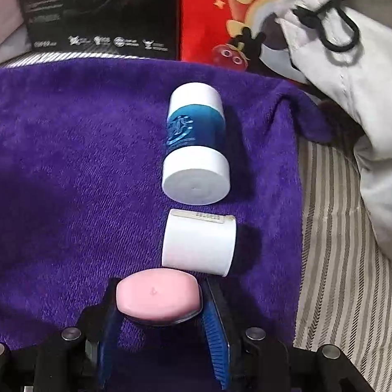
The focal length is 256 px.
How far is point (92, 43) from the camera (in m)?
0.235
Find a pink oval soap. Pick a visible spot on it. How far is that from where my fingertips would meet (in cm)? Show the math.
Where the fingertips would meet: pixel (165, 291), depth: about 12.9 cm
Pink oval soap: pixel (156, 297), depth: about 9.4 cm
Ahead = object depth - fingertip depth = 9.4 - 12.9 = -3.5 cm
Right of the fingertips: about -0.4 cm
Down from the fingertips: about -0.7 cm
Straight-line distance = sqrt(ahead^2 + right^2 + down^2) = sqrt((-3.5)^2 + (-0.4)^2 + (-0.7)^2) = 3.6 cm
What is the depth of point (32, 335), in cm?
11.5
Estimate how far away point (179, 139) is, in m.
0.130
